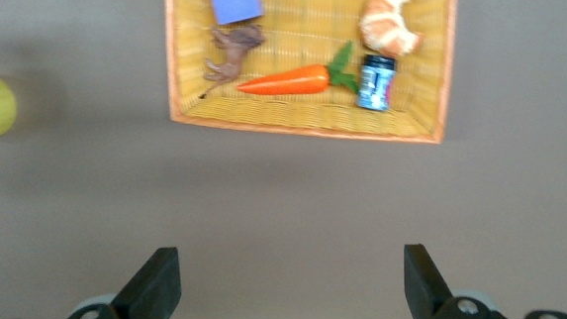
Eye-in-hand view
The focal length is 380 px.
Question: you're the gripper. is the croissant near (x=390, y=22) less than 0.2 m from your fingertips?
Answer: no

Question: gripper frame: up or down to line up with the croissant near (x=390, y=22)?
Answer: up

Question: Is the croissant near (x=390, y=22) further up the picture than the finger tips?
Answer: yes

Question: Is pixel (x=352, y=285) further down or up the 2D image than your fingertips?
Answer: down

